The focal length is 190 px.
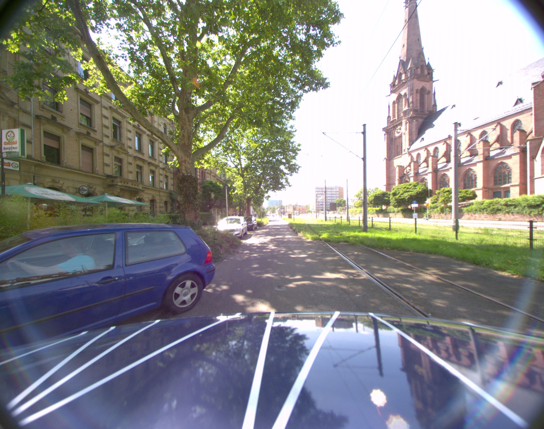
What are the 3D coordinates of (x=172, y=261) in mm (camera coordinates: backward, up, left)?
(-3033, -712, 1594)

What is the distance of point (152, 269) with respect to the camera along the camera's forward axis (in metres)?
3.10

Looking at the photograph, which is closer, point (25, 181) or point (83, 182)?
point (25, 181)

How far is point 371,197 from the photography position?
176ft

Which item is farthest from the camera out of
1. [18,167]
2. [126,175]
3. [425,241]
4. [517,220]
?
[517,220]

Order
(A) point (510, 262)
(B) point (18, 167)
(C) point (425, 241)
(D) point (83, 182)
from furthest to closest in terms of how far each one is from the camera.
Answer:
(D) point (83, 182) → (B) point (18, 167) → (C) point (425, 241) → (A) point (510, 262)

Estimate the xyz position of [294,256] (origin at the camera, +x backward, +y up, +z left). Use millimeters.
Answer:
(-7614, -1588, -849)

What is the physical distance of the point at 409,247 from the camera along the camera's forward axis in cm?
794

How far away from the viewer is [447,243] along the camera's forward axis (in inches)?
351

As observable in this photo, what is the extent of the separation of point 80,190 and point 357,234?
828 inches

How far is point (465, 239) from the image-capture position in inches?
413

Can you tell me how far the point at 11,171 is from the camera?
35.9 feet

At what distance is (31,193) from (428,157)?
73.7 metres

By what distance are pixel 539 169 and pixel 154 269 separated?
46.3 meters

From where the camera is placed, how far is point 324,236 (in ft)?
41.8

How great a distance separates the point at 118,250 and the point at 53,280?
0.63m

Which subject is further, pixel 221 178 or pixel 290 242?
pixel 221 178

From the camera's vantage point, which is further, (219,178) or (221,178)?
(221,178)

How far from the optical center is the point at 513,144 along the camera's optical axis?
113 feet

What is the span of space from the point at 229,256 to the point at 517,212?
118 ft

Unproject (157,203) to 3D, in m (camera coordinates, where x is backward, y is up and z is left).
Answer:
(-25.11, 1.70, 15.24)

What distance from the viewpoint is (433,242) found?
9.50m

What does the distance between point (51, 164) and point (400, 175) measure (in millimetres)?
71433
